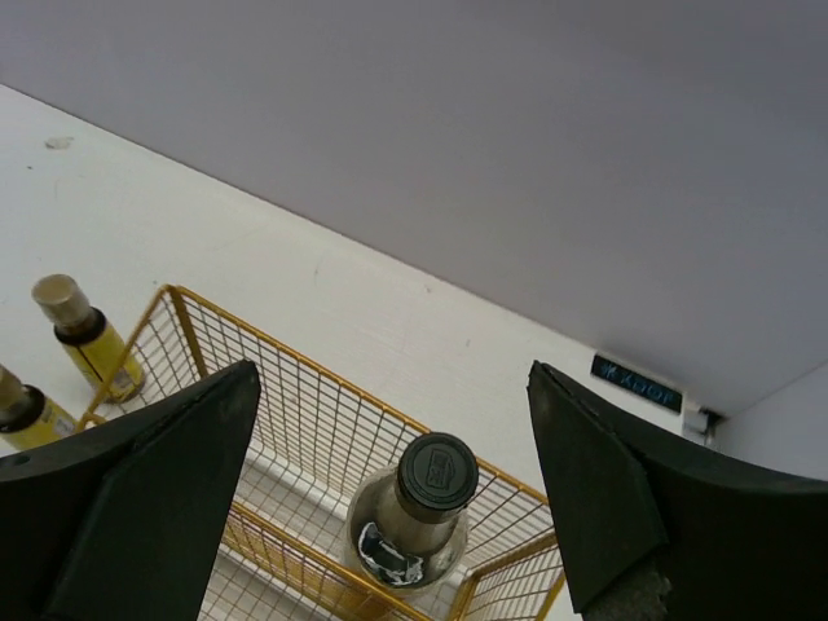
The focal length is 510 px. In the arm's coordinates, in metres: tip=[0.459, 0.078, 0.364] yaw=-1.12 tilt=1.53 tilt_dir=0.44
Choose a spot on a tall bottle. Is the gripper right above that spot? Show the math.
Tall bottle: at (406, 524)
Going straight down, the gripper lands at: (357, 508)
Gap right in the picture ≈ 0.020 m
Gap up in the picture ≈ -0.015 m
Picture right, in the arm's axes = (cos(yaw), sin(yaw)) = (cos(-1.12), sin(-1.12)) = (0.436, -0.900)
Picture up, in the arm's axes = (-sin(yaw), cos(yaw)) = (0.900, 0.436)
Move = gap right × picture right + gap up × picture up = 0.020 × (0.436, -0.900) + (-0.015) × (0.900, 0.436) = (-0.005, -0.025) m
New position = tip + move = (0.459, 0.078) + (-0.005, -0.025) = (0.454, 0.053) m
Length of the move = √((-0.005)² + (-0.025)²) = 0.025 m
Lined up (within 0.02 m)? 0.025 ≥ 0.02, so no
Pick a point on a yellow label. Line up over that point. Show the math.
Yellow label: at (96, 356)
Going straight down, the gripper lands at: (357, 508)
Gap right in the picture ≈ -0.213 m
Gap up in the picture ≈ 0.143 m
Picture right, in the arm's axes = (cos(yaw), sin(yaw)) = (cos(-1.12), sin(-1.12)) = (0.436, -0.900)
Picture up, in the arm's axes = (-sin(yaw), cos(yaw)) = (0.900, 0.436)
Move = gap right × picture right + gap up × picture up = -0.213 × (0.436, -0.900) + 0.143 × (0.900, 0.436) = (0.036, 0.254) m
New position = tip + move = (0.459, 0.078) + (0.036, 0.254) = (0.495, 0.332) m
Length of the move = √(0.036² + 0.254²) = 0.257 m
Lined up before the move (within 0.02 m)? 0.257 ≥ 0.02, so no
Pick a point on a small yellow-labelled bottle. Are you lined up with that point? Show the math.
Small yellow-labelled bottle: at (32, 421)
Going straight down, the gripper lands at: (357, 508)
Gap right in the picture ≈ -0.226 m
Gap up in the picture ≈ 0.076 m
Picture right, in the arm's axes = (cos(yaw), sin(yaw)) = (cos(-1.12), sin(-1.12)) = (0.436, -0.900)
Picture up, in the arm's axes = (-sin(yaw), cos(yaw)) = (0.900, 0.436)
Move = gap right × picture right + gap up × picture up = -0.226 × (0.436, -0.900) + 0.076 × (0.900, 0.436) = (-0.030, 0.237) m
New position = tip + move = (0.459, 0.078) + (-0.030, 0.237) = (0.429, 0.315) m
Length of the move = √((-0.030)² + 0.237²) = 0.239 m
Lined up (within 0.02 m)? 0.239 ≥ 0.02, so no
